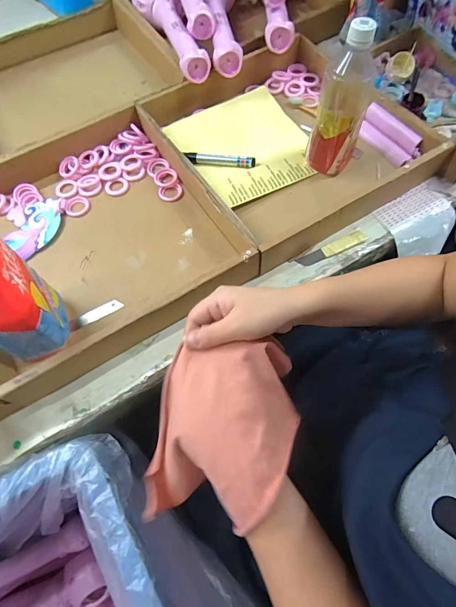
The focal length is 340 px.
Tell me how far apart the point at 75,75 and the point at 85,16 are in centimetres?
14.9

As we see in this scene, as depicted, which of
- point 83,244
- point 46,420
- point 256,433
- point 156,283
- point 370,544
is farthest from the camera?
point 83,244

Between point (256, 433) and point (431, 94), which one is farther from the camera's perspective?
point (431, 94)

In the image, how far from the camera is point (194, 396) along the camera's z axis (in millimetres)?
310

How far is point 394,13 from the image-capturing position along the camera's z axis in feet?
2.213

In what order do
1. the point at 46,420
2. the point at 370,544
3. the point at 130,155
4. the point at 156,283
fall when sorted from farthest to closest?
the point at 130,155
the point at 156,283
the point at 46,420
the point at 370,544

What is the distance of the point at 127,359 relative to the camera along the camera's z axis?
44.1cm

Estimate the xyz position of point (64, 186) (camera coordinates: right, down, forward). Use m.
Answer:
(-0.269, -0.189, 0.583)

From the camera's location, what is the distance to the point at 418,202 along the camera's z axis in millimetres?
528

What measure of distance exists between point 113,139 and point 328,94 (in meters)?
0.355

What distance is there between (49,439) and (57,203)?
1.172 feet

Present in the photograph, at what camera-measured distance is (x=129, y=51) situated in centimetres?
77.0

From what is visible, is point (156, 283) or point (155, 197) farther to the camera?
point (155, 197)

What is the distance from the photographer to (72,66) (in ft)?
2.373

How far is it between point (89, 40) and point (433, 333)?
891 millimetres

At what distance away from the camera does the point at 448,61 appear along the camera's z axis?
0.633 metres

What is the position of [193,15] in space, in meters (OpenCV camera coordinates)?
(-0.058, -0.483, 0.612)

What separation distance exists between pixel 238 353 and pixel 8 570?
1.787 ft

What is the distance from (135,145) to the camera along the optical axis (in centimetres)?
60.1

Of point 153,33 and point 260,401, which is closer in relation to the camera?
point 260,401

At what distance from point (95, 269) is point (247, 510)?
0.382m

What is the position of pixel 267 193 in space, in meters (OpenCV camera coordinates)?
(0.063, -0.167, 0.543)

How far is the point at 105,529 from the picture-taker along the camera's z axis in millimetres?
332
